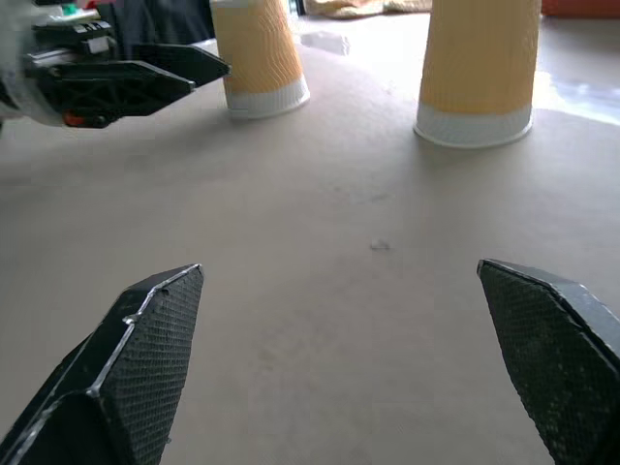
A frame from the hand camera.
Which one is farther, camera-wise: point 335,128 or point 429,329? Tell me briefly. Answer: Point 335,128, it's more distant.
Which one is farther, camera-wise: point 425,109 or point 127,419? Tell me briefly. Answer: Point 425,109, it's more distant.
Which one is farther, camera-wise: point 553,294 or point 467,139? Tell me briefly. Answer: Point 467,139, it's more distant.
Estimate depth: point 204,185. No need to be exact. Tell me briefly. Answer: 236 millimetres, roughly.
